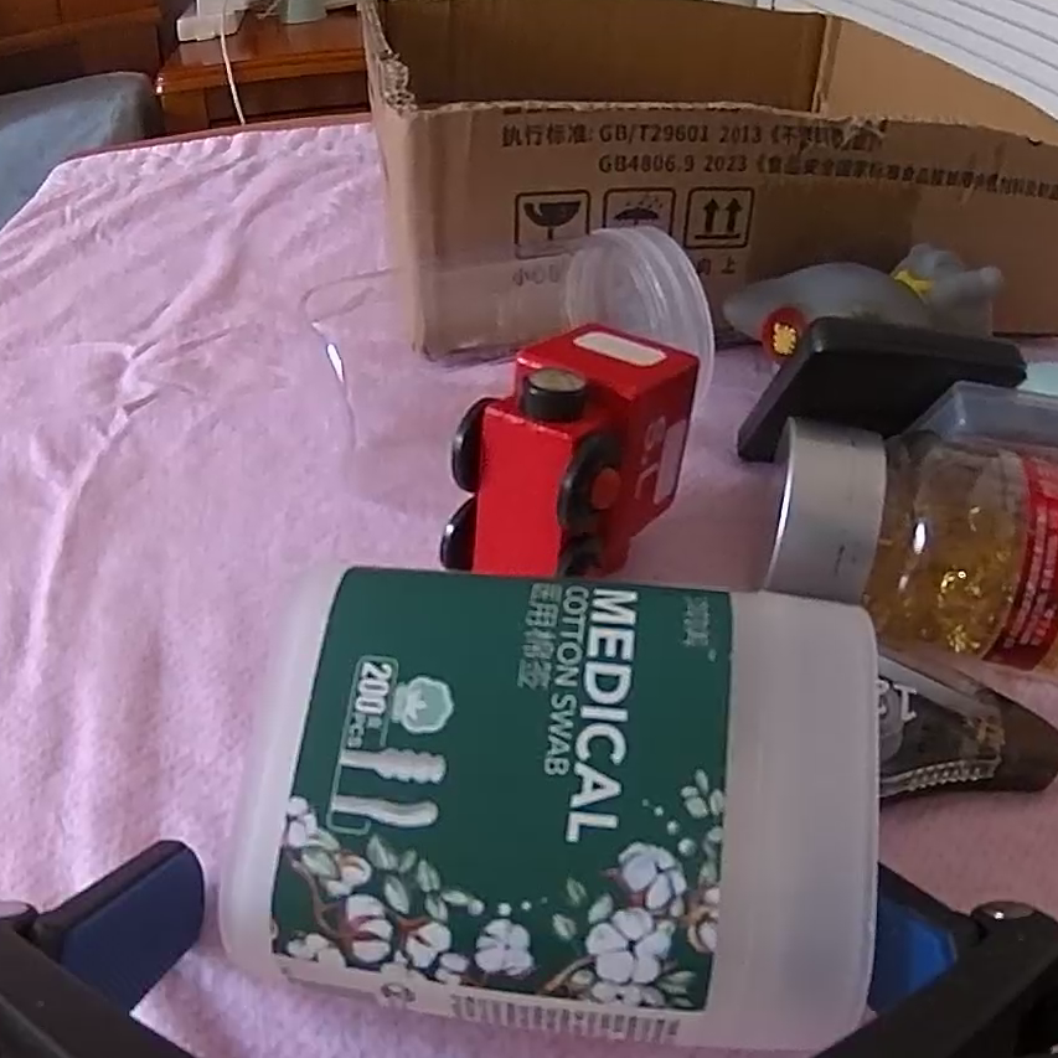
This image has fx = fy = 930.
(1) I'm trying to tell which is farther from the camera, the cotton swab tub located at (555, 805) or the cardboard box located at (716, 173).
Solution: The cardboard box
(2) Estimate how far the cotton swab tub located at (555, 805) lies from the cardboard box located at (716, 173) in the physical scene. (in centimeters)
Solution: 19.1 centimeters
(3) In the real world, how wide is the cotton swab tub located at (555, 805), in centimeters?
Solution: 8.0 centimeters
